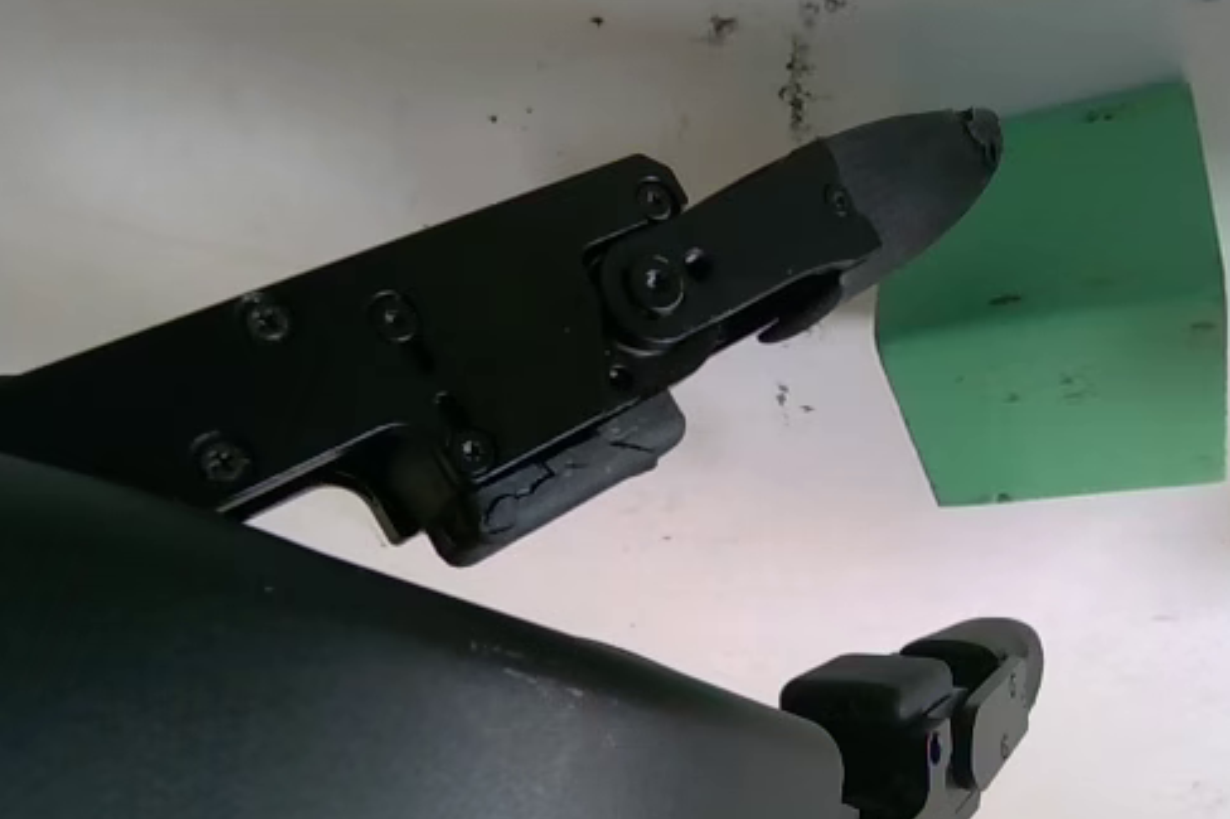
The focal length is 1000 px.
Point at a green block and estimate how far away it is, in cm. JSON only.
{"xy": [1054, 333], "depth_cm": 13.2}
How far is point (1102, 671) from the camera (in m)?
0.337
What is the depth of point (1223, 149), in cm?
16.2
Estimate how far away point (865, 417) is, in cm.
23.4
